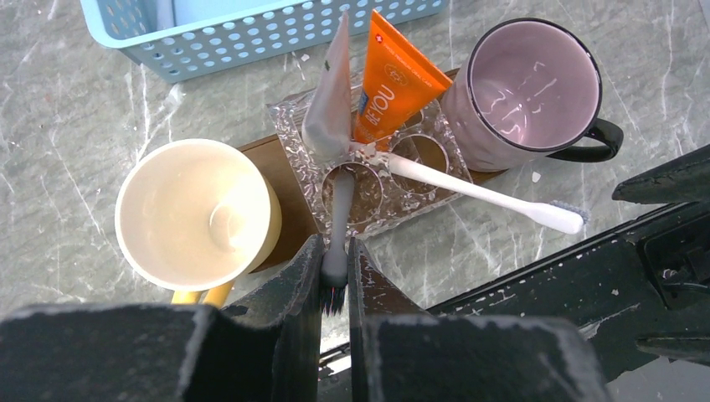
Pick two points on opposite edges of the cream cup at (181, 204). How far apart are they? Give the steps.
Real size ≈ 8.3 cm
Edges: (138, 163), (250, 271)
Size in the image = √((250 - 138)² + (271 - 163)²) = 156 px
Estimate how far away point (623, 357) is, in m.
0.33
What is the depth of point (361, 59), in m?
0.34
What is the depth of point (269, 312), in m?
0.07
